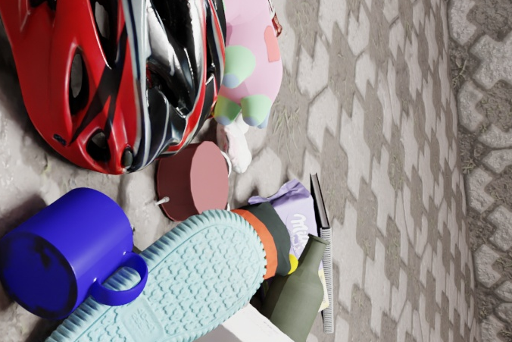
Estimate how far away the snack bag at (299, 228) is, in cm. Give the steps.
Opposite edges: (255, 195), (329, 306)
Actual size ≈ 18.8 cm
Size in the image = √((329 − 255)² + (306 − 195)²) = 133 px
Focal length ≈ 690 px
Distance = focal length × actual size / size in the image = 690 × 18.8 / 133 = 97.5 cm
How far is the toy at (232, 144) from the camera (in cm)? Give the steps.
Opposite edges: (238, 115), (243, 173)
Actual size ≈ 7.4 cm
Size in the image = √((243 − 238)² + (173 − 115)²) = 58 px
Distance = focal length × actual size / size in the image = 690 × 7.4 / 58 = 88.0 cm
